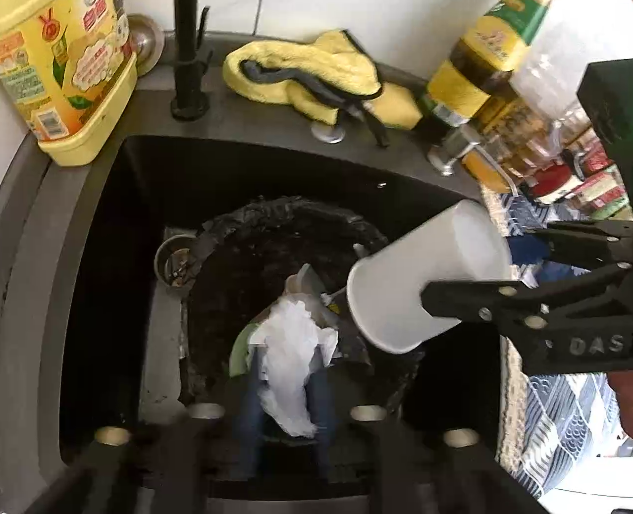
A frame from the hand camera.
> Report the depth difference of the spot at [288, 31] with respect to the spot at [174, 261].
Close to -10.1 centimetres.
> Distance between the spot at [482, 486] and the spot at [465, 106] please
That's roughly 34.0 centimetres.
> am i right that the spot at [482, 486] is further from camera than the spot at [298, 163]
Nope.
